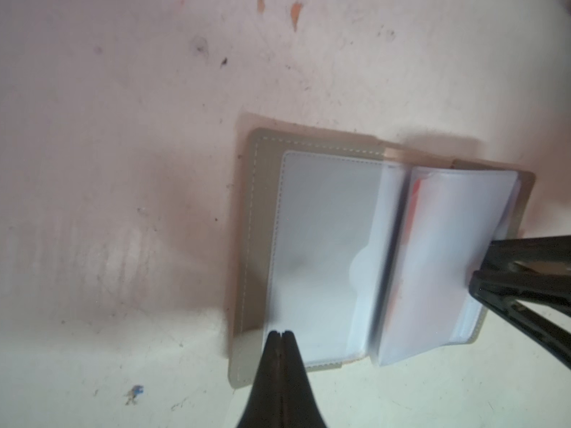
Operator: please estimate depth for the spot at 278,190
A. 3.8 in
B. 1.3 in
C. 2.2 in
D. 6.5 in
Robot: A.
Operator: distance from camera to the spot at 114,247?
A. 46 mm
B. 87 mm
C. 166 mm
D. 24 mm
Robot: B.
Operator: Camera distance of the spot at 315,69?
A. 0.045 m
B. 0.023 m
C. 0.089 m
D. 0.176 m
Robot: C.
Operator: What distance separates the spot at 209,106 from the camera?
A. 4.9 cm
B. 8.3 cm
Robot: B.
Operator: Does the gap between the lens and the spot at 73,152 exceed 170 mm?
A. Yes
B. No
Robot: B.
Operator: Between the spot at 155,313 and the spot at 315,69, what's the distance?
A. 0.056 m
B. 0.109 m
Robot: B.
